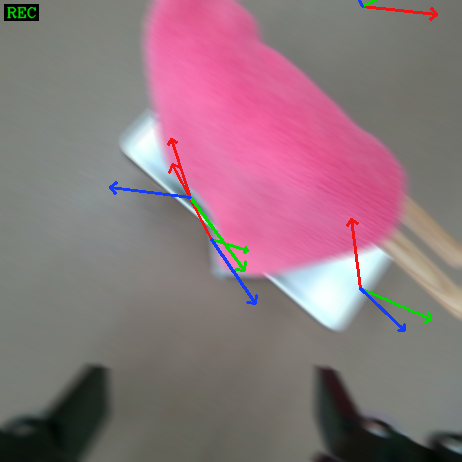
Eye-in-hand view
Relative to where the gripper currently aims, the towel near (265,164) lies twenty-two millimetres right and ninety-three millimetres up.
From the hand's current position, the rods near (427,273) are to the right.
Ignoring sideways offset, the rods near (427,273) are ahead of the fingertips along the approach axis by forty-eight millimetres.
